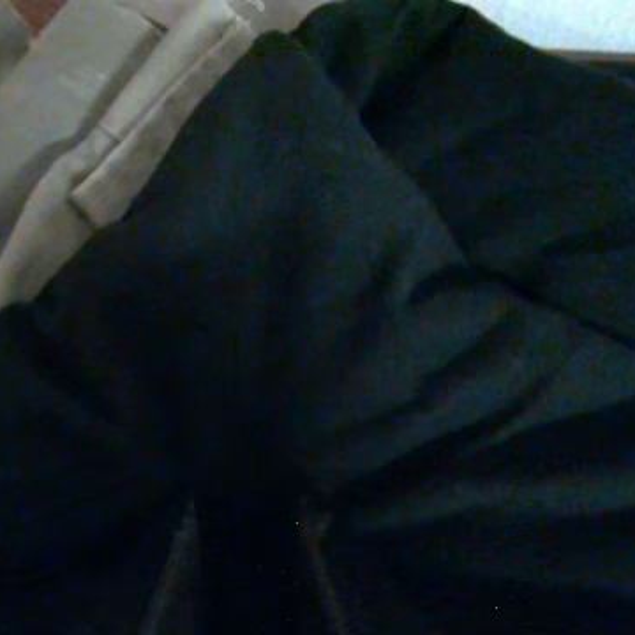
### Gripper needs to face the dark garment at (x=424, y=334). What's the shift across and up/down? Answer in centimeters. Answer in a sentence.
Move 3.6cm right and 1.7cm up.

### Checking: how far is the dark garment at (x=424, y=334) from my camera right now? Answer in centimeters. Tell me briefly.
Roughly 11.8cm from the viewpoint.

